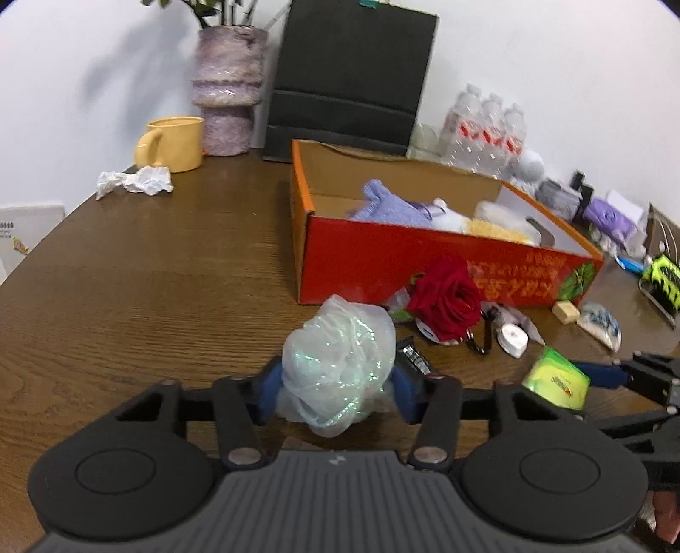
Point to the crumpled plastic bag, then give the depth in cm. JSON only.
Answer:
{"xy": [340, 357], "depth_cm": 12.4}

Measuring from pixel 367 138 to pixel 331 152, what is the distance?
17.5 centimetres

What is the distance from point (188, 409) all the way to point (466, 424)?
15.3 centimetres

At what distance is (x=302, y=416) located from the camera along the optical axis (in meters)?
0.12

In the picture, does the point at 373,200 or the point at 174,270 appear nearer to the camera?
the point at 174,270

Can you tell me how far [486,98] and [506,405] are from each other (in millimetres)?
738

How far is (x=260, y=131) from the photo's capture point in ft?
1.88

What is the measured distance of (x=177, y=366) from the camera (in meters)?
0.17

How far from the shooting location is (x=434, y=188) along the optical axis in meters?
0.43

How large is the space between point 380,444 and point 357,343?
65 mm

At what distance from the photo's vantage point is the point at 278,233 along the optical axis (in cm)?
31.3

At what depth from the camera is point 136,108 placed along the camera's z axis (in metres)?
0.51

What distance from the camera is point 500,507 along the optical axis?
0.04m

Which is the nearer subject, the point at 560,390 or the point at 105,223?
the point at 560,390

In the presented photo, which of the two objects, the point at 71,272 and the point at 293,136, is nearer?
the point at 71,272

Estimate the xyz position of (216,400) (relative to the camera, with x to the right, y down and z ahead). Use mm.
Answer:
(-35, 34, 83)

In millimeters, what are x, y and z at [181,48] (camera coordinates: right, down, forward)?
(-318, -480, 453)

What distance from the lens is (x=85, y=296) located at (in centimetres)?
19.0
